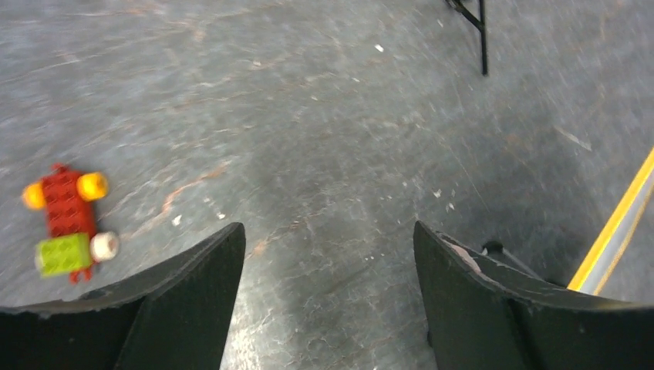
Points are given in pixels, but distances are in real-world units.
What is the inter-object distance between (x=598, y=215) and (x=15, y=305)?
0.720m

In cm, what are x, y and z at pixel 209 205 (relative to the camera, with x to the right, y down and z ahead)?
(-13.9, 2.2, 37.7)

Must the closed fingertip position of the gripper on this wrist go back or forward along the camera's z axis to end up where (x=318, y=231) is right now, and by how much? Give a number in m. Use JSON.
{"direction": "forward", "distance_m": 0.248}

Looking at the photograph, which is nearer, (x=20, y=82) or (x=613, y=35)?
(x=20, y=82)

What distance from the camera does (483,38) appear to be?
1.445 ft

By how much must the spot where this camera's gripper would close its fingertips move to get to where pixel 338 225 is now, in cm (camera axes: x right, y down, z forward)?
(0.9, 2.9, 25.3)

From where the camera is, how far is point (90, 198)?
0.339 meters

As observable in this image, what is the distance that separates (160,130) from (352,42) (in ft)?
0.841

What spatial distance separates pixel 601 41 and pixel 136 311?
67.2 centimetres

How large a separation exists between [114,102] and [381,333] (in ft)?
1.334

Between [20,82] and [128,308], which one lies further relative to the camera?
[20,82]

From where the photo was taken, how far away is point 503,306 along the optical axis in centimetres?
6.7

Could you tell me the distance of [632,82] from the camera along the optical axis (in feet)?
1.662

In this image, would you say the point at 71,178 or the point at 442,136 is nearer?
the point at 71,178

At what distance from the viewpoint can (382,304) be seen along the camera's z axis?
1.328ft

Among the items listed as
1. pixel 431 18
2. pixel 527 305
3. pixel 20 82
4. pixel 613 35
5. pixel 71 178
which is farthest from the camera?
pixel 613 35

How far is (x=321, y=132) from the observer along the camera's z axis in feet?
1.341

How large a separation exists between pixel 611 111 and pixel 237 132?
1.776ft

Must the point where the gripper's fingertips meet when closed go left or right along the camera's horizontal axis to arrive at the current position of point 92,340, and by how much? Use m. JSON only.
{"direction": "left", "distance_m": 0.040}

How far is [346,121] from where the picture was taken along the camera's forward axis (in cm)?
41.5

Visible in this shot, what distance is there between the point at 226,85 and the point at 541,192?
0.440 metres

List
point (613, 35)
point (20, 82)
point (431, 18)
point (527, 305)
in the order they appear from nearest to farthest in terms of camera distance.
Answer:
point (527, 305), point (20, 82), point (431, 18), point (613, 35)

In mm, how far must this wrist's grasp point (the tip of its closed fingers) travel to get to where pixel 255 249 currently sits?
254

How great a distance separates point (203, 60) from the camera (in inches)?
15.33

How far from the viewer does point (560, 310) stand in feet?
0.171

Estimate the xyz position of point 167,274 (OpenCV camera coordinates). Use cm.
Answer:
(-4.4, 2.4, 8.9)

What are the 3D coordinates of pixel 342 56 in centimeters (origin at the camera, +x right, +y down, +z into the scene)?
(1.3, -16.4, 42.2)
